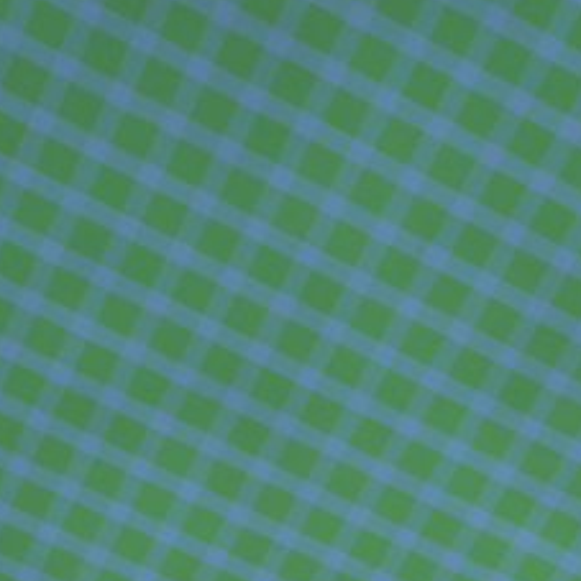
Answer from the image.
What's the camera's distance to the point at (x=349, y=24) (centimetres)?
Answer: Close to 22.1 centimetres.
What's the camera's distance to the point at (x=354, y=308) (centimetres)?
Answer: Close to 23.4 centimetres.
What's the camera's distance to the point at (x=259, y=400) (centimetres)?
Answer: Close to 24.1 centimetres.
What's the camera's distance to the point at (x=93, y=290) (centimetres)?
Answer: Close to 23.9 centimetres.
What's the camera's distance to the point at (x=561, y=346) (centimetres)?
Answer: Close to 23.1 centimetres.
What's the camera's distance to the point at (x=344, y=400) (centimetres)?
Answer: Close to 23.9 centimetres.
